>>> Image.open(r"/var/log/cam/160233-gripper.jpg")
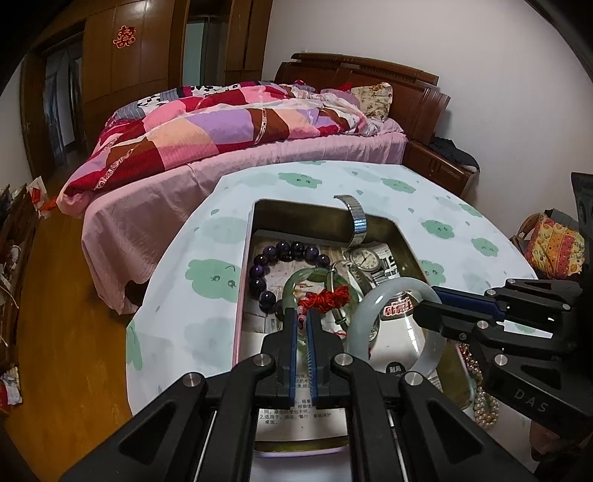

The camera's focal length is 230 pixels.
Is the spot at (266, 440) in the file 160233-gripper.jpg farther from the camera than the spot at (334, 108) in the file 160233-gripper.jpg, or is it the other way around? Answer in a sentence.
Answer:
When the spot at (266, 440) in the file 160233-gripper.jpg and the spot at (334, 108) in the file 160233-gripper.jpg are compared by camera distance, the farther is the spot at (334, 108) in the file 160233-gripper.jpg.
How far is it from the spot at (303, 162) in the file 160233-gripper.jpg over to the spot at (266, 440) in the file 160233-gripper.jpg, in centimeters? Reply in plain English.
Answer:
Straight-line distance, the spot at (303, 162) in the file 160233-gripper.jpg to the spot at (266, 440) in the file 160233-gripper.jpg: 40.0 cm.
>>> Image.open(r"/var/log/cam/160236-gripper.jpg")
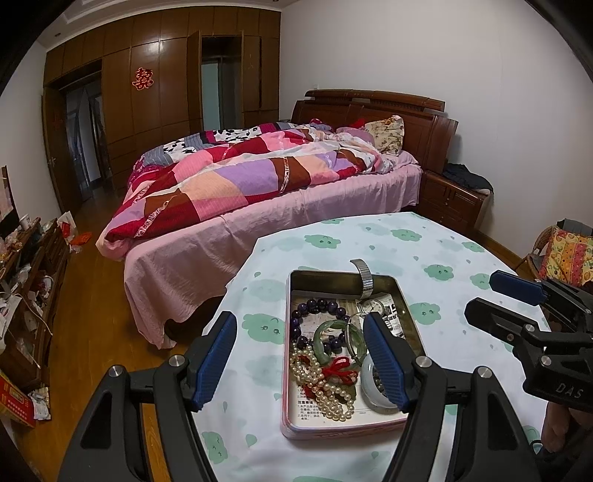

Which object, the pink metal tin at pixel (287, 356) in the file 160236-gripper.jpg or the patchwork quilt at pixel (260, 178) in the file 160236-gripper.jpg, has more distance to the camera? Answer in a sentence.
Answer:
Looking at the pink metal tin at pixel (287, 356) in the file 160236-gripper.jpg and the patchwork quilt at pixel (260, 178) in the file 160236-gripper.jpg, the one further back is the patchwork quilt.
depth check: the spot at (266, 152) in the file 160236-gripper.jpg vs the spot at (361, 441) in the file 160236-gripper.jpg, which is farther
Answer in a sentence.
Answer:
As for the spot at (266, 152) in the file 160236-gripper.jpg and the spot at (361, 441) in the file 160236-gripper.jpg, the farther away is the spot at (266, 152) in the file 160236-gripper.jpg.
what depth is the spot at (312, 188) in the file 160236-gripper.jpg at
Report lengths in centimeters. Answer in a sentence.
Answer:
The distance between the camera and the spot at (312, 188) in the file 160236-gripper.jpg comes out to 105.2 cm.
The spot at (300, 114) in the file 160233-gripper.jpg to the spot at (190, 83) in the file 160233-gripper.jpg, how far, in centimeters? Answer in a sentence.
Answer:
The spot at (300, 114) in the file 160233-gripper.jpg and the spot at (190, 83) in the file 160233-gripper.jpg are 312.4 cm apart.
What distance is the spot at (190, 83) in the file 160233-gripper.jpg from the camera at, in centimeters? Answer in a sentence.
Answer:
The distance between the lens and the spot at (190, 83) in the file 160233-gripper.jpg is 257.1 cm.
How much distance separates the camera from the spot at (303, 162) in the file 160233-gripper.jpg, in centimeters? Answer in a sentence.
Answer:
The distance between the lens and the spot at (303, 162) in the file 160233-gripper.jpg is 38.8 cm.
